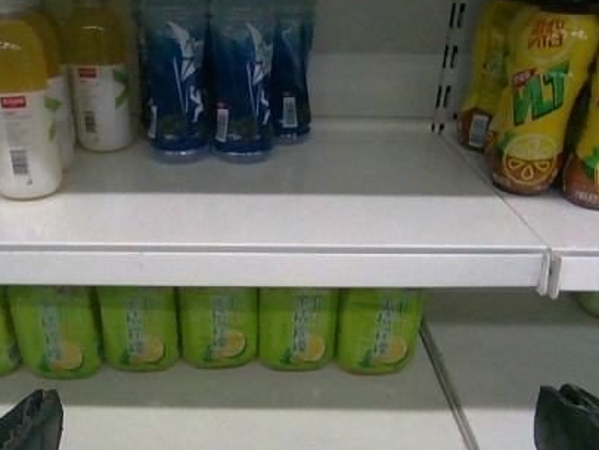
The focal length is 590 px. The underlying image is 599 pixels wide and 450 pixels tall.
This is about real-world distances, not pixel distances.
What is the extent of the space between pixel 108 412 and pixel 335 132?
446 millimetres

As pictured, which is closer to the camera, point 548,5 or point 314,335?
point 548,5

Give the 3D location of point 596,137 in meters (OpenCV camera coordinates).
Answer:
(0.268, -0.078, 0.569)

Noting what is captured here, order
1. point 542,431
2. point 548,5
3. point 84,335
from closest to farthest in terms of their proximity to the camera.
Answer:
point 542,431 → point 548,5 → point 84,335

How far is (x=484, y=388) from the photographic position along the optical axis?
2.386 ft

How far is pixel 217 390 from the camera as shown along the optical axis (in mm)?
696

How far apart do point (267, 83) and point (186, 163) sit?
0.405 feet

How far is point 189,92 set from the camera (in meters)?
0.63

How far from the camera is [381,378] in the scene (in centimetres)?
73.5

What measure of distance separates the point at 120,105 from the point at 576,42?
1.502 feet

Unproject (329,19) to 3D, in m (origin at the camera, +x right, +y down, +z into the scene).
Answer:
(0.035, -0.249, 0.747)

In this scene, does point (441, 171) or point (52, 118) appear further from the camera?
point (441, 171)

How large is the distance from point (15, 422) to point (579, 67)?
0.58 meters

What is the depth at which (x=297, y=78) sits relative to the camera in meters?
0.70

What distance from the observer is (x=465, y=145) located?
2.455 feet

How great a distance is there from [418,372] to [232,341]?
239mm

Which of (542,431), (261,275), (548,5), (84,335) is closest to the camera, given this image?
(542,431)

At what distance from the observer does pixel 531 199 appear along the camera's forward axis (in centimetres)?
60.7

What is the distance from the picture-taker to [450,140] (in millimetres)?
769

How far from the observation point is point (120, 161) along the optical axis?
65.5 centimetres

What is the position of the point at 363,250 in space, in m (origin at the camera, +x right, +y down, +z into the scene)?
(0.052, 0.021, 0.499)

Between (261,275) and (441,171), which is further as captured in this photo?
(441,171)

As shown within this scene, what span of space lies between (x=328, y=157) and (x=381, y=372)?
27.2 centimetres
